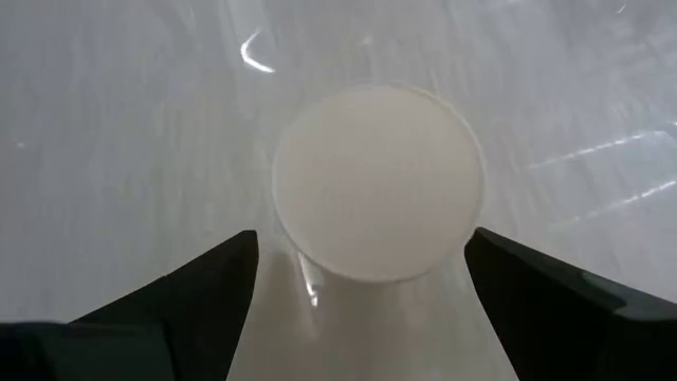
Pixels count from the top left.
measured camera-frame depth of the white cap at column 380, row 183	8 cm
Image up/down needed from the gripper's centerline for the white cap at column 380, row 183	up
